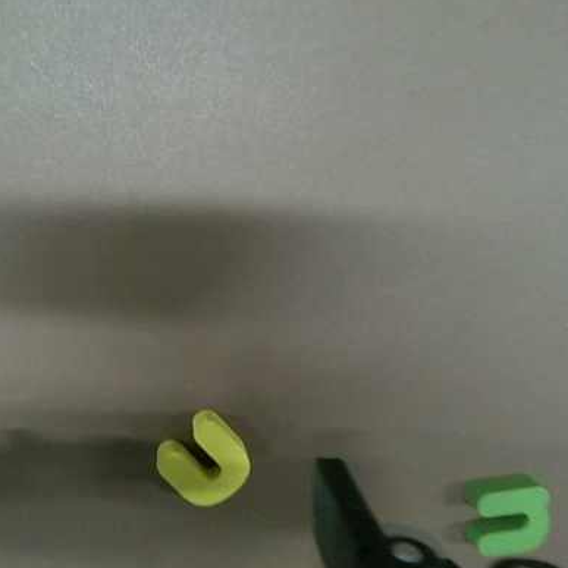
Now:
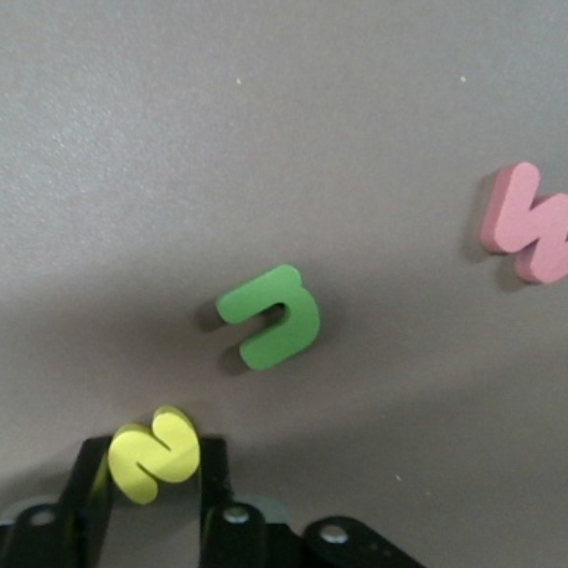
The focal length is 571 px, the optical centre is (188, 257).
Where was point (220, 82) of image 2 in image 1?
[557, 321]
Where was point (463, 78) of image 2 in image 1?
out of view
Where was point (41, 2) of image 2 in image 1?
[454, 201]
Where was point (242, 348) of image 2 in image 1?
[478, 537]
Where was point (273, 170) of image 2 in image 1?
[560, 405]
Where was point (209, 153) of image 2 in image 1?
[520, 373]
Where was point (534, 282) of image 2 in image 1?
out of view
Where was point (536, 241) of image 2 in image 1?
out of view
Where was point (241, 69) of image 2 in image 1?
out of view
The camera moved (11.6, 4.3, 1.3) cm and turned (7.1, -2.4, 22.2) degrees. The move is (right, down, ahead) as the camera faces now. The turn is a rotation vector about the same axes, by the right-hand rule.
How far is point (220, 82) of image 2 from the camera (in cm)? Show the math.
Match in image 1: (557, 321)
Lens distortion: small
Corrected for the turn = (557, 321) rotated by (-7.1, 2.4, -22.2) degrees = (604, 239)
Shift in x = 604 - 220 = 384 px
Pixels from centre = 604 - 188 = 416 px
Depth = (focal length * move right - pixels from centre * move ahead) / shift = (571 * 11.6 - 416 * 1.3) / 384 = (6623.6 - 540.8) / 384 = 6082.8 / 384 = 15.8 cm
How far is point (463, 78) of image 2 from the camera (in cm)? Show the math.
Match in image 1: out of view, so can't triangulate
Depth by eye ≈ 16.1 cm
